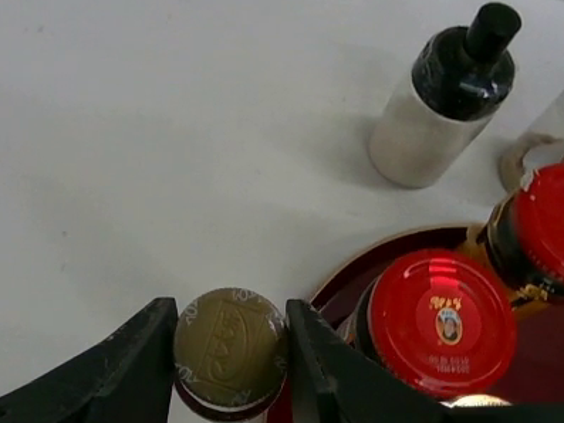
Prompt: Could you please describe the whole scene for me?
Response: The view looks down on a pale surface with several jars and bottles, some of them on or beside a round, dark red tray or plate. Two containers have red lids, and a bottle with a black cap stands near the top right. At the bottom, the dark fingers of the gripper are on either side of a container with a gold-coloured lid.

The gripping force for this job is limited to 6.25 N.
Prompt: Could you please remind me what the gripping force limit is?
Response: The gripping force limit for this job is 6.25 N.

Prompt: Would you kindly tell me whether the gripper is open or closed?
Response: The gripper appears to be closed around an object.

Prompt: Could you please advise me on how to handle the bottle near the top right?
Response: Please grip it gently around its body rather than by the cap, and keep it upright so that it doesn't tip over.

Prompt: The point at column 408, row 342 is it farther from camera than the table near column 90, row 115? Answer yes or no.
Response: No.

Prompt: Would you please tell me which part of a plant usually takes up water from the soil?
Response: The roots usually take up water from the soil.

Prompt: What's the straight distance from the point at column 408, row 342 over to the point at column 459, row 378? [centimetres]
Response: Roughly 2.6 cm.

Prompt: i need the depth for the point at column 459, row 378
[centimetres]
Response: Roughly 23.2 cm.

